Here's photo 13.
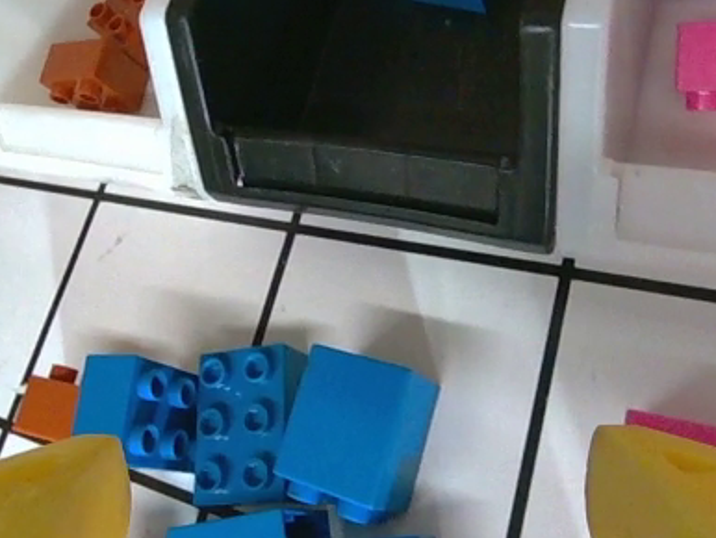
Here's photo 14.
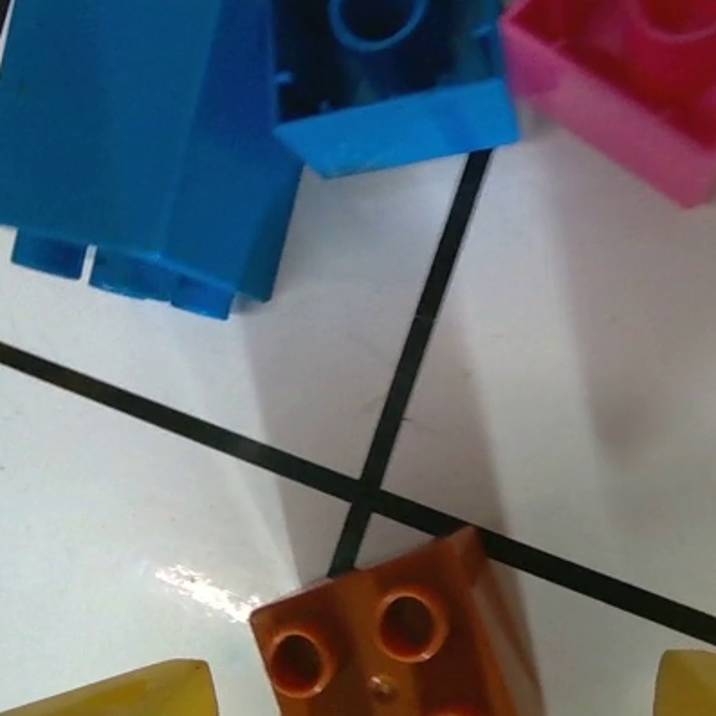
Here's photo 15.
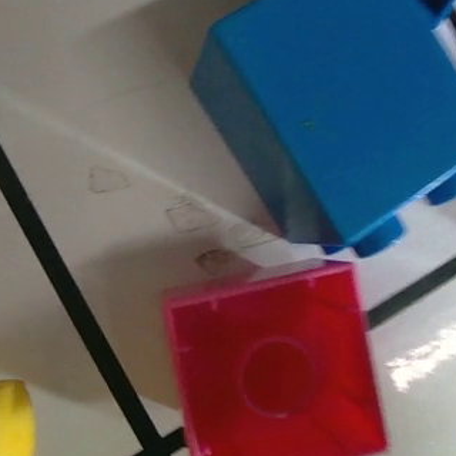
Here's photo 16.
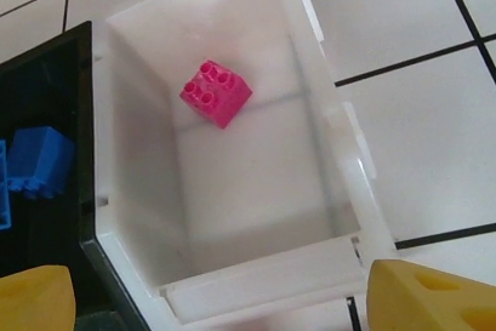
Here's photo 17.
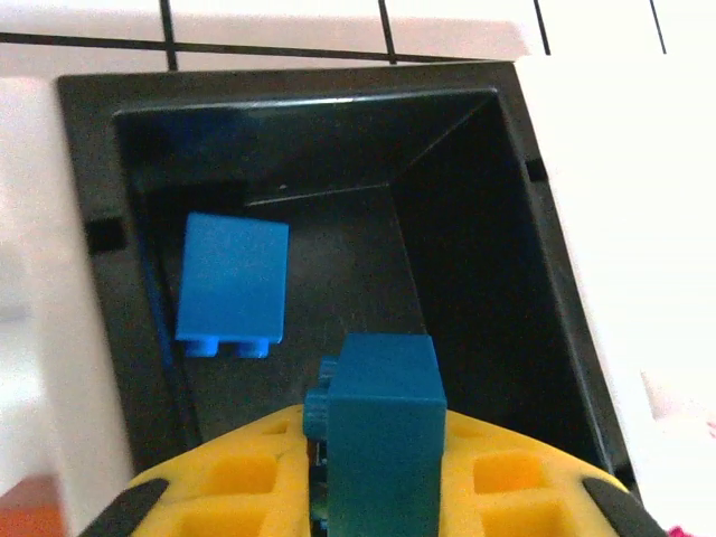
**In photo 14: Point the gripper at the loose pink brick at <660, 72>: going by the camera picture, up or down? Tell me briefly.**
Up, in the image.

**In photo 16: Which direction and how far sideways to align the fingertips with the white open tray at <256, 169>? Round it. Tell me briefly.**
Close to 3 cm right.

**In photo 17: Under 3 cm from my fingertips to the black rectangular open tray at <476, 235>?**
Nope

